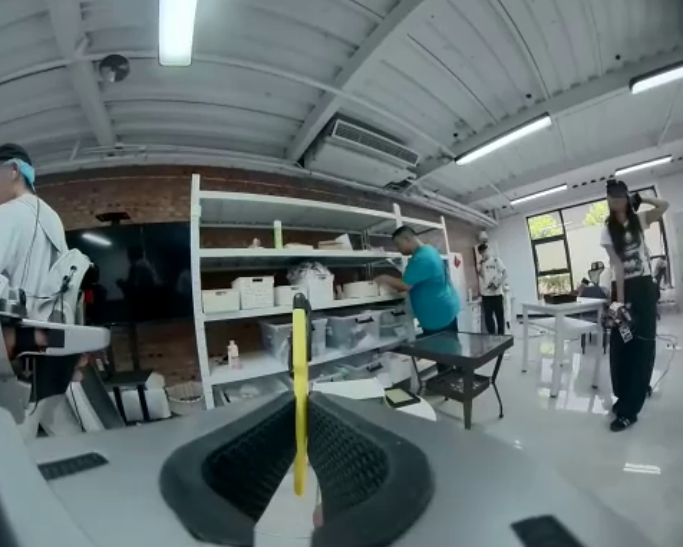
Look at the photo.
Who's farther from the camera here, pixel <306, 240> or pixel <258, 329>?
pixel <306, 240>
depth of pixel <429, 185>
12.4 feet
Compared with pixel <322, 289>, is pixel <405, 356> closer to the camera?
no
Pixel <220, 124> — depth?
5.9 feet
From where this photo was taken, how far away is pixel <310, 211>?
6.3 feet
